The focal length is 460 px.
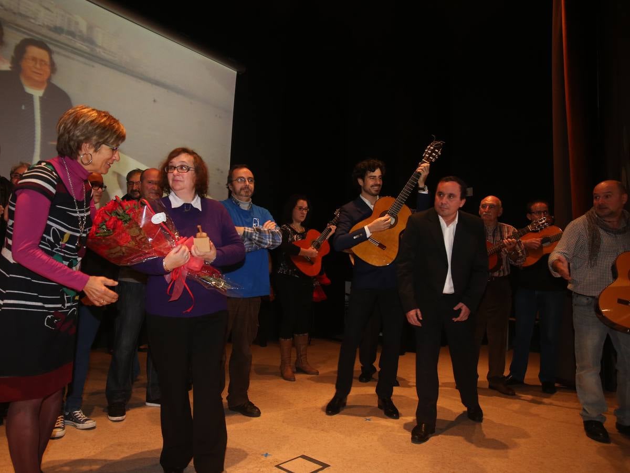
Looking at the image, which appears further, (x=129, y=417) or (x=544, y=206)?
(x=544, y=206)

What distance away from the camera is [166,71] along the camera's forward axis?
16.9 feet

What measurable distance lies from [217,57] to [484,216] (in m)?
3.77

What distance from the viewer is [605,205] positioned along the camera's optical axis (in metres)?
3.10

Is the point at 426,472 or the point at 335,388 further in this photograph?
the point at 335,388

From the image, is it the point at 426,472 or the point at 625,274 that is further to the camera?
the point at 625,274

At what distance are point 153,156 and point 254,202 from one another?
5.98 feet

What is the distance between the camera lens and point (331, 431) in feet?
9.90

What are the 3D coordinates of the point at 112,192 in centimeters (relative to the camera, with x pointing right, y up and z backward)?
(-199, 44, -448)

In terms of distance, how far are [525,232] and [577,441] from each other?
2.11 metres

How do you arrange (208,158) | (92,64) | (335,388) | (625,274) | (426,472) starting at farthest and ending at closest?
(208,158)
(92,64)
(335,388)
(625,274)
(426,472)

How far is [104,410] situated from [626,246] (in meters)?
3.81

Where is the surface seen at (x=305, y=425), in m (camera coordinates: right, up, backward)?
(-0.06, -1.28, -3.11)

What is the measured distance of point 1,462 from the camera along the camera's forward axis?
2344 millimetres

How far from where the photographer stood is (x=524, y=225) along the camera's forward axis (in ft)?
21.4

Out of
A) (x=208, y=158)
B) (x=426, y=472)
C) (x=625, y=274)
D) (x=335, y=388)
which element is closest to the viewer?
(x=426, y=472)

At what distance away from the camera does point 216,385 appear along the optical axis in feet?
7.08

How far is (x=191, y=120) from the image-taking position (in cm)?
541

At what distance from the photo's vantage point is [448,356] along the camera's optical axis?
5.74 meters

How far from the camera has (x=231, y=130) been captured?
6026mm

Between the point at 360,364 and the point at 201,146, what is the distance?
3.19 meters

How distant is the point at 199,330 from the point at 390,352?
1.68m

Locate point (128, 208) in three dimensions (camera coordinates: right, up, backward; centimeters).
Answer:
(-78, 11, -190)
